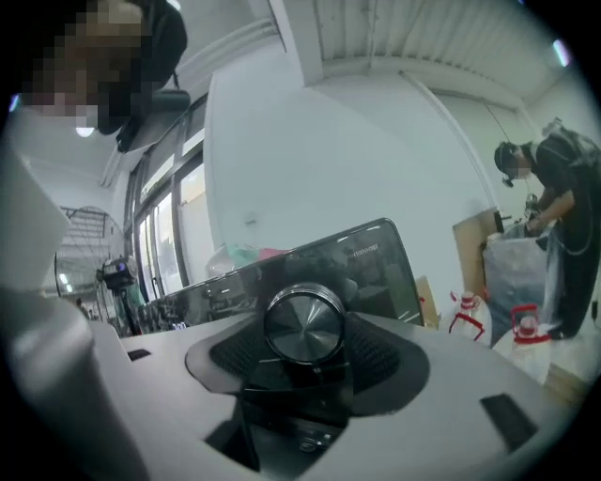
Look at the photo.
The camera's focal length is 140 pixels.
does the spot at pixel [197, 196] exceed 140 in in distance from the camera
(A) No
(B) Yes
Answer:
(A)
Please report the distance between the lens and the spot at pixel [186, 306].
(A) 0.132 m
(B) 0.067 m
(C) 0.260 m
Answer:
(A)
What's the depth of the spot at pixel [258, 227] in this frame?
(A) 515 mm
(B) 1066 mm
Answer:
(B)
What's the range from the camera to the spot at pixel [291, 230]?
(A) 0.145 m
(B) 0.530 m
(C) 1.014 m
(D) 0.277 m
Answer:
(C)
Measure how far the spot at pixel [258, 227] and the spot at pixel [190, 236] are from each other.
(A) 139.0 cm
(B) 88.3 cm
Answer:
(A)
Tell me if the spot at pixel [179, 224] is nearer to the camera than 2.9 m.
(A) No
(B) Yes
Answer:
(B)
